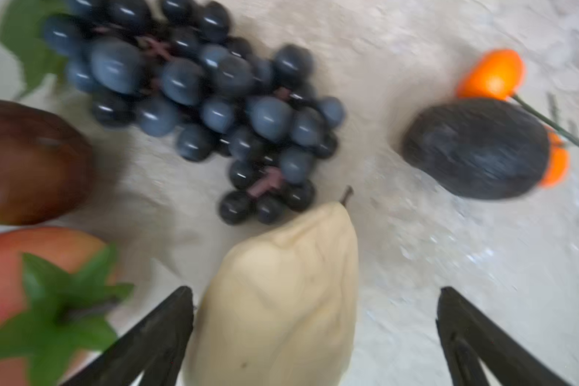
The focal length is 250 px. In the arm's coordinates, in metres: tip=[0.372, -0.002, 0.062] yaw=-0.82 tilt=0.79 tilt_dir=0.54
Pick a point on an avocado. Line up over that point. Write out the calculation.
Avocado: pixel (476, 148)
Where the gripper would land: (294, 285)
Gap right in the image ≈ 0.090 m
Gap up in the image ≈ 0.065 m
Image right, in the arm's axes = (cos(yaw), sin(yaw)) = (cos(-0.82), sin(-0.82)) = (0.682, -0.731)
Image up, in the arm's axes = (-sin(yaw), cos(yaw)) = (0.731, 0.682)
Move = gap right × image right + gap up × image up = 0.090 × (0.682, -0.731) + 0.065 × (0.731, 0.682) = (0.109, -0.021) m
New position = tip + move = (0.372, -0.002) + (0.109, -0.021) = (0.481, -0.023) m
Distance to move = √(0.109² + (-0.021)²) = 0.111 m
Lined up before the move (within 0.02 m)? 0.111 ≥ 0.02, so no
